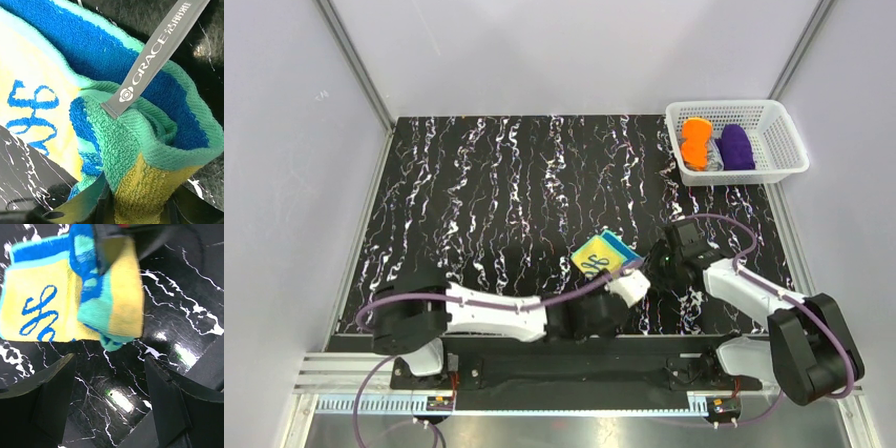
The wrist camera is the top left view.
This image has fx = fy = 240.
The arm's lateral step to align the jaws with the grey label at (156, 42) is 1 cm right.
